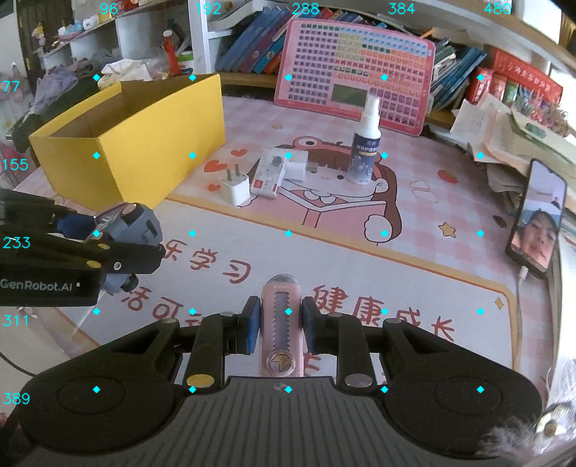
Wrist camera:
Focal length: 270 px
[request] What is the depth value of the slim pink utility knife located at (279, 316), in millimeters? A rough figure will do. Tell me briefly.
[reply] It's about 132 millimetres away.
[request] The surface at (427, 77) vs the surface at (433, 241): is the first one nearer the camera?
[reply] no
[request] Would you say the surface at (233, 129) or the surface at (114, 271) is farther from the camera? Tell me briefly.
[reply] The surface at (233, 129), I'd say.
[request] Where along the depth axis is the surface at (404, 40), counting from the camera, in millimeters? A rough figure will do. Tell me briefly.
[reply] About 382 millimetres from the camera.
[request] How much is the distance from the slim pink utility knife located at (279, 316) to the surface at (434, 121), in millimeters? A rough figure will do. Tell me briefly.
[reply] It's about 529 millimetres.
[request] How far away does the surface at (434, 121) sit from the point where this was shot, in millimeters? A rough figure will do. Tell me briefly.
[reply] Maybe 446 millimetres.
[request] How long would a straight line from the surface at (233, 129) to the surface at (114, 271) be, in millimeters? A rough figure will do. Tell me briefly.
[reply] It comes to 383 millimetres.
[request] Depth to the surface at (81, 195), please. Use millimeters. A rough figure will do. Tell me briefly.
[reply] Somewhere near 288 millimetres.
